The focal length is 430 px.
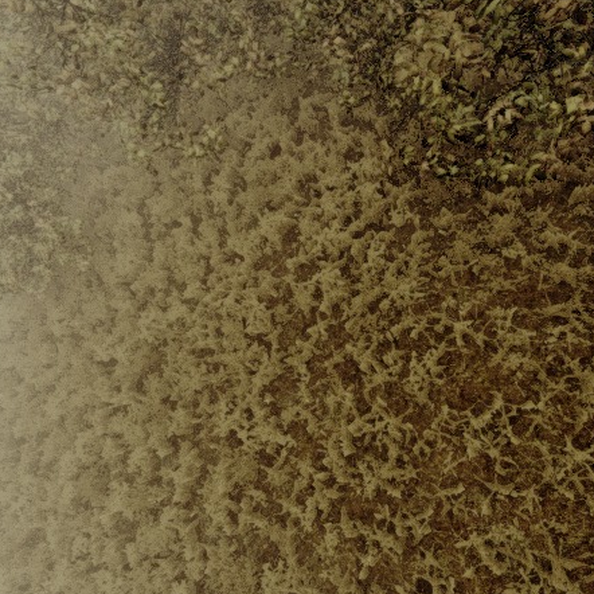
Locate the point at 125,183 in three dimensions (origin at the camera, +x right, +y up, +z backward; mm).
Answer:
(-4235, 2806, -9998)

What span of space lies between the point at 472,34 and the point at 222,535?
7.37m

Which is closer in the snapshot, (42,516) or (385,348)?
(385,348)

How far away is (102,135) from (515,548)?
9.09 m

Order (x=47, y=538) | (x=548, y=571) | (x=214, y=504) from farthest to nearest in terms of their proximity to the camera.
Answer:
(x=47, y=538), (x=214, y=504), (x=548, y=571)

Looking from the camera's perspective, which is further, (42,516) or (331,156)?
(42,516)

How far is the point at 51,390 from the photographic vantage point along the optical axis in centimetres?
942

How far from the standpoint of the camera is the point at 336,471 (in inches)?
250

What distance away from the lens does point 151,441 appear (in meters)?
7.56

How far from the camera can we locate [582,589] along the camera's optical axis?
531cm

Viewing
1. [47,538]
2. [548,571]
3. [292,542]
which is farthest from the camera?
[47,538]

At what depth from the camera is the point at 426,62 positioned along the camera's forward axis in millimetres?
3997

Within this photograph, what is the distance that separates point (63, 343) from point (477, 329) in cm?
826

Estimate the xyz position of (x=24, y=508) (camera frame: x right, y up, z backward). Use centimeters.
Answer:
(-555, -428, -844)

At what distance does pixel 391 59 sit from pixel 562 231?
128 inches

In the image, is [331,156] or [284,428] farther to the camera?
[331,156]

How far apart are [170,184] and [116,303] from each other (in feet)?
9.01

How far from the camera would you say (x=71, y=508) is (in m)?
8.18

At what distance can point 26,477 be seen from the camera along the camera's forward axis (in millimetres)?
8372

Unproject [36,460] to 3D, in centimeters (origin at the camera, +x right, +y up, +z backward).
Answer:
(-573, -357, -907)

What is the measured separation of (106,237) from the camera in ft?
32.0

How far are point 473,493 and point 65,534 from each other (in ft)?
23.7

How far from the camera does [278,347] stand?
7302 millimetres
